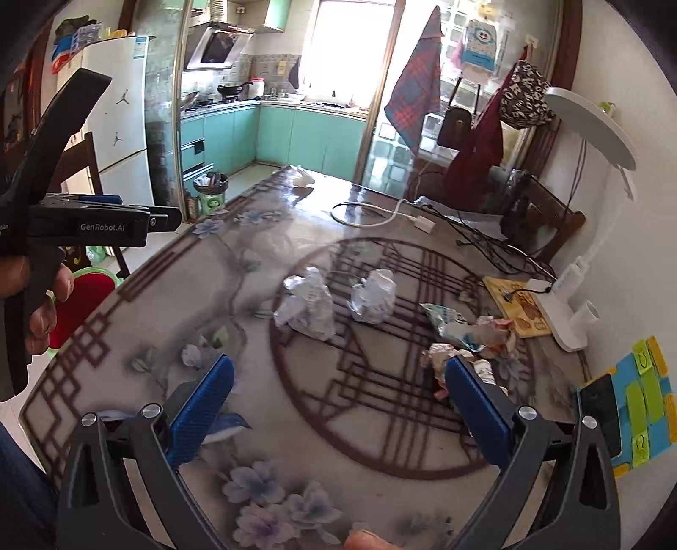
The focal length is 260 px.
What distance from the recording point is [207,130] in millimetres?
1745

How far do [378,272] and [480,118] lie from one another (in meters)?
0.899

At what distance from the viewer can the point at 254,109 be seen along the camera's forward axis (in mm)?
2193

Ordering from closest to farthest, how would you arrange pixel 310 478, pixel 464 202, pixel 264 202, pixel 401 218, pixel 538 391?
pixel 310 478 → pixel 538 391 → pixel 264 202 → pixel 401 218 → pixel 464 202

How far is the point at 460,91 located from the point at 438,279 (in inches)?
34.98

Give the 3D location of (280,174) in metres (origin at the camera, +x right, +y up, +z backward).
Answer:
(-0.165, 0.309, -0.668)

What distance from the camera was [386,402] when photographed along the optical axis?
0.890 ft

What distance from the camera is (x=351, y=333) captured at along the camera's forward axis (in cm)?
33.6

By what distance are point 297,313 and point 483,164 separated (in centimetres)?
96.5

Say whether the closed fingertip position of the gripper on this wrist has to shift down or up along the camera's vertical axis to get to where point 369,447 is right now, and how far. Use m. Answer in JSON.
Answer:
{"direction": "down", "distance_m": 0.131}

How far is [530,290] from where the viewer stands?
1.508 feet

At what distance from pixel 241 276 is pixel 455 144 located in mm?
979

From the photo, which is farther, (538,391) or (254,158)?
(254,158)

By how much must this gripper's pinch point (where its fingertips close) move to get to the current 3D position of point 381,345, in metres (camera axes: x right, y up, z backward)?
(0.054, -0.041, -0.200)

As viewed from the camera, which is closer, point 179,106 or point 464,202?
point 464,202

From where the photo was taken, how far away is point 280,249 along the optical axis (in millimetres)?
433

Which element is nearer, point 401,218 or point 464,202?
point 401,218

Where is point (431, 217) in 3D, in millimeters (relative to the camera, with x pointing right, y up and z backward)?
(244, 178, -642)

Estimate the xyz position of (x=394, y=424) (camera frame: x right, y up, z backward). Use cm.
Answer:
(6.0, -15.3, -25.2)

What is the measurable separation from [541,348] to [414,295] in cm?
28.3

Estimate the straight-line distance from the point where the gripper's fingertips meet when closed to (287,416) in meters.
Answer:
0.159

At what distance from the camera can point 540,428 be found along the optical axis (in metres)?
0.053

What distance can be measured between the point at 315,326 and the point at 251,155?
2909 millimetres

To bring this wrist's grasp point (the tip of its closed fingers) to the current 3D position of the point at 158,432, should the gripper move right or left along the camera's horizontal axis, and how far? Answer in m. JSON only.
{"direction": "left", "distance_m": 0.057}

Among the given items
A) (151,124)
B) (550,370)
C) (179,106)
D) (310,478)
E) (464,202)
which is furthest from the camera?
(151,124)

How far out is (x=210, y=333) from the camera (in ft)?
0.958

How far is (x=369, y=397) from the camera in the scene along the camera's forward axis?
27.4 cm
